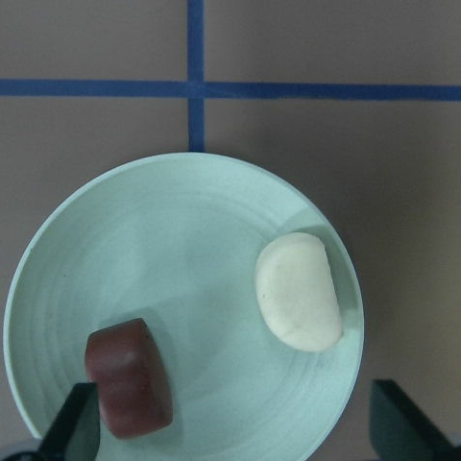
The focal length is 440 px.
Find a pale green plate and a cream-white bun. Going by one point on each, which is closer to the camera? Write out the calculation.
Pale green plate: at (176, 260), depth ≈ 26.7 cm
Cream-white bun: at (300, 291), depth ≈ 23.6 cm
Compare the depths: 23.6 < 26.7
Answer: cream-white bun
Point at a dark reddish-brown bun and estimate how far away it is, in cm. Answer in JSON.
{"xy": [129, 377], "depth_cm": 23.0}
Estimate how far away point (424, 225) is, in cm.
28.2
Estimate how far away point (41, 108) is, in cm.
25.8
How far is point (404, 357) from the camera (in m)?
0.284
